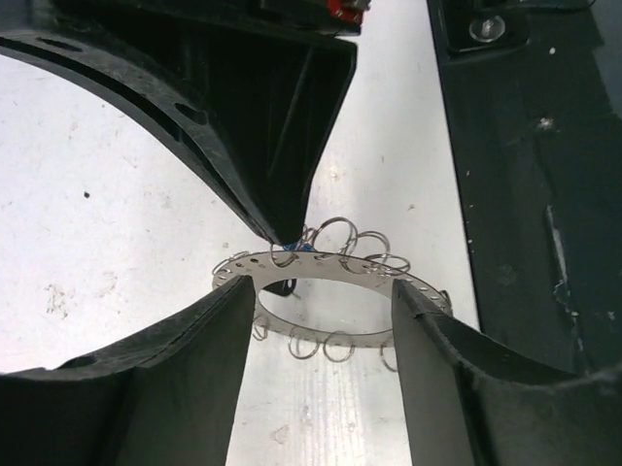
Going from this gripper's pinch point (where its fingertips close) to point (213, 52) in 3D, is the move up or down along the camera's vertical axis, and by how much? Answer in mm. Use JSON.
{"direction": "up", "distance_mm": 64}

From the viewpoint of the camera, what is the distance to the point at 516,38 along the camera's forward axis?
1.171 feet

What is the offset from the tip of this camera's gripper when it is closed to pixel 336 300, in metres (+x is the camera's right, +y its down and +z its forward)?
(0.016, 0.033, 0.170)

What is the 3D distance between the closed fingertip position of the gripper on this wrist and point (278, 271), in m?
0.053

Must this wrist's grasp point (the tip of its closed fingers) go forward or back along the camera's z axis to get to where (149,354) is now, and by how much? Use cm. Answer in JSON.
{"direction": "back", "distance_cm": 6.9}

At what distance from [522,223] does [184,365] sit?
0.288 meters

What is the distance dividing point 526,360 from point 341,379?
236 millimetres

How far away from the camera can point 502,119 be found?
33.7 centimetres

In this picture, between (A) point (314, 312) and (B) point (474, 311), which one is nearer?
(B) point (474, 311)

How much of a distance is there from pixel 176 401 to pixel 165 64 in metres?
0.073

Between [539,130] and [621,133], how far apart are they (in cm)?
5.9

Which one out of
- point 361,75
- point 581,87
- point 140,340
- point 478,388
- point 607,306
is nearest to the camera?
point 478,388

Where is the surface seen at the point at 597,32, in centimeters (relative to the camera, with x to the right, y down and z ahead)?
(24.5, -17.2, 34.4)

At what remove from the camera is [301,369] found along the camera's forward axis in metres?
0.308

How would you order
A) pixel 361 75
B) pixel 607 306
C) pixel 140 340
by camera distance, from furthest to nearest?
pixel 361 75, pixel 607 306, pixel 140 340

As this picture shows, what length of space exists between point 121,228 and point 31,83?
23.9cm

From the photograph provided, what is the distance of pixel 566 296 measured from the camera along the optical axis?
0.280 m

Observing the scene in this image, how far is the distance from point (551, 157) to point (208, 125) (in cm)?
29.6

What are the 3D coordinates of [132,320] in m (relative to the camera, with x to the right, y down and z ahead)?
(-0.147, 0.073, 0.354)

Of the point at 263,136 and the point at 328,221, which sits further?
the point at 328,221

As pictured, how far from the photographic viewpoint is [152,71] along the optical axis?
0.096 metres

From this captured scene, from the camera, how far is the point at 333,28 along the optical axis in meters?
0.131

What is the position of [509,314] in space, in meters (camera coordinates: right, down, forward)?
(0.140, 0.057, 0.287)

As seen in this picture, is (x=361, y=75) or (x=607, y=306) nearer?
(x=607, y=306)

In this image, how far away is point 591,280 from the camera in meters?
0.280

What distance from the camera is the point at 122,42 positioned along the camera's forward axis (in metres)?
0.089

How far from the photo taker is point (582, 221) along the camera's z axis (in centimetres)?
29.4
